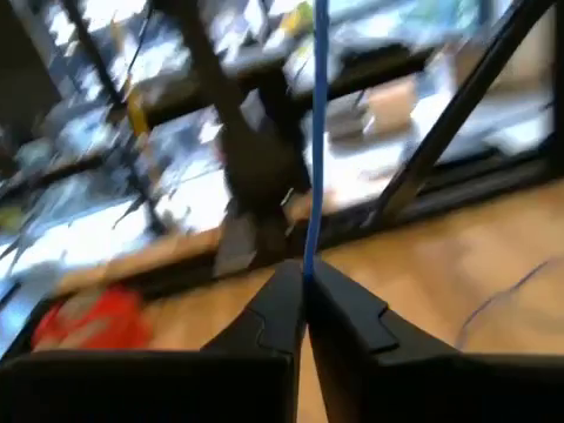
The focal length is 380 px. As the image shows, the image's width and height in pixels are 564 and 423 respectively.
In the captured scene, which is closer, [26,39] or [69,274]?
[69,274]

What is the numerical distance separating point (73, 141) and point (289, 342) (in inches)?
88.28

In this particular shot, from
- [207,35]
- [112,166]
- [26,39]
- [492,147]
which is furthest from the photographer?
[26,39]

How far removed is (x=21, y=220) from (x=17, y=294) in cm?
65.8

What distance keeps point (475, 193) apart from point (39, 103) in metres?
3.39

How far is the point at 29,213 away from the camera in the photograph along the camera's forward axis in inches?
121.19

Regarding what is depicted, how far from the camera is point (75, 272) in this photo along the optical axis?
672 mm

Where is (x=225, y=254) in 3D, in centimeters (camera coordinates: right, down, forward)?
(-8.0, 6.0, 52.4)

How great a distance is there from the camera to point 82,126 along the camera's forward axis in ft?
6.48

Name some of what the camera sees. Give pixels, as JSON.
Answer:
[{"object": "thin blue flexible cord", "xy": [317, 141]}]

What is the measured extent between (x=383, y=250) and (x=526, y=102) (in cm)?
292.6

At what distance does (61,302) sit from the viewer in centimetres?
56.4

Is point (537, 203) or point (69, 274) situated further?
point (69, 274)

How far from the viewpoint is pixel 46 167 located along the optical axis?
179.4cm

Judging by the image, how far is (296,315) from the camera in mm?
72

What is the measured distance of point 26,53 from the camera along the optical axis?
2777 millimetres

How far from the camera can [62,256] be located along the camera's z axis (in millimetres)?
3060

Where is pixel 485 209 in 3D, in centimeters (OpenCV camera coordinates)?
(25.0, -0.2, 48.1)
